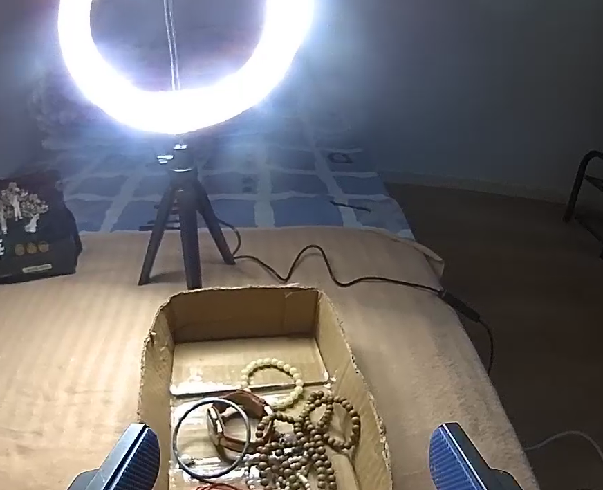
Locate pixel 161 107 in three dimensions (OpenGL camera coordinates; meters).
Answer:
(-0.145, 0.149, -0.417)

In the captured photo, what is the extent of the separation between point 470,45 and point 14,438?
1.877 m

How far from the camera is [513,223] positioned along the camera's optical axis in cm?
161.3

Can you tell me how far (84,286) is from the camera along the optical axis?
1.728ft

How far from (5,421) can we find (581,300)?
4.833ft

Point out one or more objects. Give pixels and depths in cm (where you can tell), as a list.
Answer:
- black printed bag (3, 235): 50.3 cm
- pale bead bracelet (274, 371)
- shallow cardboard box (158, 351): 37.3 cm
- small tripod (190, 241): 47.3 cm
- thin dark bangle (209, 432)

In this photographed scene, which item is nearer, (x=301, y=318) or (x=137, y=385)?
(x=137, y=385)

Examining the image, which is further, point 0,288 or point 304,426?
point 0,288

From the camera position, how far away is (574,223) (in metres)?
1.700

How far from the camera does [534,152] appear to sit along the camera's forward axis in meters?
1.765

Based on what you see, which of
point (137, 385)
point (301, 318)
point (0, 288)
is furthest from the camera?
point (0, 288)

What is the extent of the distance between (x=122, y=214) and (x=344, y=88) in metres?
1.175

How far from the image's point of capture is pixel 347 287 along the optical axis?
1.817ft

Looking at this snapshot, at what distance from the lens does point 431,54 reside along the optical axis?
5.146 feet

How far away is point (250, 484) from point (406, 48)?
1.673 meters

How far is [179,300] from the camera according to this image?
1.371ft

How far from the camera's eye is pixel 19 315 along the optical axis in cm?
46.3

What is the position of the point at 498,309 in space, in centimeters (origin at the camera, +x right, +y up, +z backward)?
(55.4, -16.4, -109.7)
